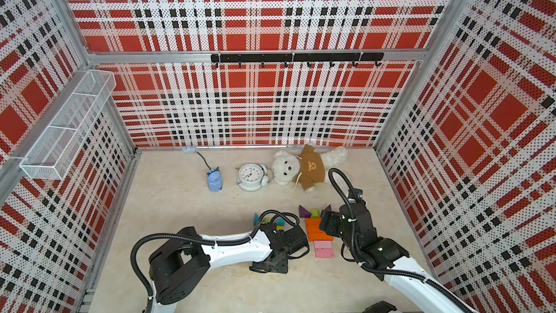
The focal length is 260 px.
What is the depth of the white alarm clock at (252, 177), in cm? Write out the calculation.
True size ≈ 13.0 cm
Edges: (237, 177), (268, 177)
Size in the image = 268 - 237 = 31 px
Distance = focal length × true size / size in the image = 260 × 13.0 / 31 = 109.0 cm
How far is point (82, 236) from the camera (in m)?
0.900
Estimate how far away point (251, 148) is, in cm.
130.0
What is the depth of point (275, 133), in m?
1.251
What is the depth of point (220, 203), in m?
1.047
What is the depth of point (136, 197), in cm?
106.7
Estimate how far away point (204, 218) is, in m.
1.003
